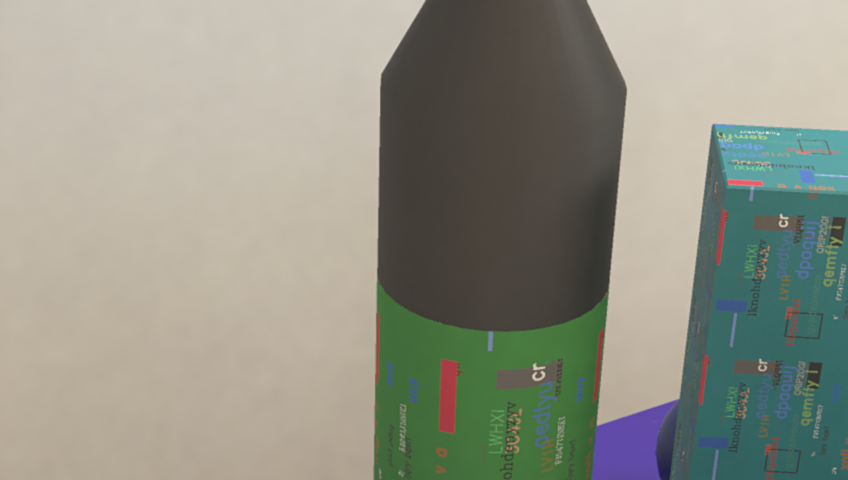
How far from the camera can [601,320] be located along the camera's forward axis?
0.60m

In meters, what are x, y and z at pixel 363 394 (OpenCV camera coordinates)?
(-0.039, 0.099, 1.039)

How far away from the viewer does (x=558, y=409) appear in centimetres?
59.8

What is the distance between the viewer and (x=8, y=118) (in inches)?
32.85

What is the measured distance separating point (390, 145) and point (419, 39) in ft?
0.13

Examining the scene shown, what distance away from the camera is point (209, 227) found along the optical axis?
926 mm

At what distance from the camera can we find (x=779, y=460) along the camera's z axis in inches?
23.44

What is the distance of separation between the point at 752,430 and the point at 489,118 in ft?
0.51

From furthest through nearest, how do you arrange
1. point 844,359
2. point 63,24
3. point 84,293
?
point 84,293 > point 63,24 > point 844,359

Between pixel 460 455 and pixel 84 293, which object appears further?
pixel 84 293

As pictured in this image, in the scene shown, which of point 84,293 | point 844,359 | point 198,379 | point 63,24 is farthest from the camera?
point 198,379

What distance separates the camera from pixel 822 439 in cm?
59.0

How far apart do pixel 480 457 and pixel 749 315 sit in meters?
0.11

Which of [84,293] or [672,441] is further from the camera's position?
[84,293]

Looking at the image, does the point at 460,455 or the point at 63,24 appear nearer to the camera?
the point at 460,455

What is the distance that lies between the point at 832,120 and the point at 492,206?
673 mm

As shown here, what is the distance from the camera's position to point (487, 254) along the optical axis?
0.56m

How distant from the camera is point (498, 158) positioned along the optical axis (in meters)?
0.54

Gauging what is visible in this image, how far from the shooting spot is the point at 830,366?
576 millimetres

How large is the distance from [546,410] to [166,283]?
1.264ft

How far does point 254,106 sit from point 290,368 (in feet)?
0.59

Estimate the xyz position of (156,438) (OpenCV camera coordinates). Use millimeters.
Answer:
(-160, 119, 968)

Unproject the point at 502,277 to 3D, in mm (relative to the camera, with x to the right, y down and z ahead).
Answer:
(27, 13, 564)
